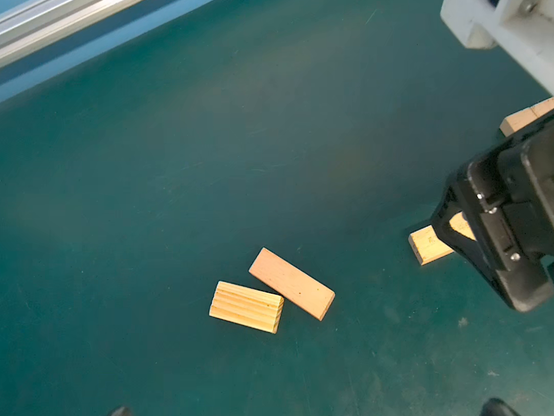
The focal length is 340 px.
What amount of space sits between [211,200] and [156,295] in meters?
0.099

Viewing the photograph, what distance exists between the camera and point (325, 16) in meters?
0.422

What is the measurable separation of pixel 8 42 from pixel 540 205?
1.695 ft

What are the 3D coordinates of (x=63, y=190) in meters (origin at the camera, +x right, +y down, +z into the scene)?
(-0.239, -0.017, 0.411)

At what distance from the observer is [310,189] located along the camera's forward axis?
34.0cm

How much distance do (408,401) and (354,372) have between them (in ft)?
0.149

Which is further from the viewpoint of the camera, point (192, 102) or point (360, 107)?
point (192, 102)

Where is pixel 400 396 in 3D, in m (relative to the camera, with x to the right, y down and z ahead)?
(0.097, 0.137, 0.256)

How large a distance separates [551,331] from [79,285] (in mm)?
426

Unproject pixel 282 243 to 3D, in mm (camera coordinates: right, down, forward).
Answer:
(6, 33, 325)

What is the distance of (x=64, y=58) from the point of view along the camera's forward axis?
47.9 centimetres

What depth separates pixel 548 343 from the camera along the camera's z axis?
0.803 ft

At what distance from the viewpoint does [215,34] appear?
17.79 inches

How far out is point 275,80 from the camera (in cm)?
40.2

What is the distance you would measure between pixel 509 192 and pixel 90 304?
362mm

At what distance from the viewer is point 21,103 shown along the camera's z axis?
48.4 cm

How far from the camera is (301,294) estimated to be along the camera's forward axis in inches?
11.37

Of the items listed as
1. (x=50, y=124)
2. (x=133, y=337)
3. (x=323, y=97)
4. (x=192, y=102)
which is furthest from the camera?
(x=50, y=124)

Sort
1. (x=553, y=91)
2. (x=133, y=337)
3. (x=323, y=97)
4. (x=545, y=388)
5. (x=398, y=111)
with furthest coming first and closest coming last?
(x=323, y=97), (x=398, y=111), (x=133, y=337), (x=545, y=388), (x=553, y=91)

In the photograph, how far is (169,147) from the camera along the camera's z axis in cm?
40.0

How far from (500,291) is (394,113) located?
0.244m

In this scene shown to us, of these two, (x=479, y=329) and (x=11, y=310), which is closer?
(x=479, y=329)

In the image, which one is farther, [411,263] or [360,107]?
[360,107]
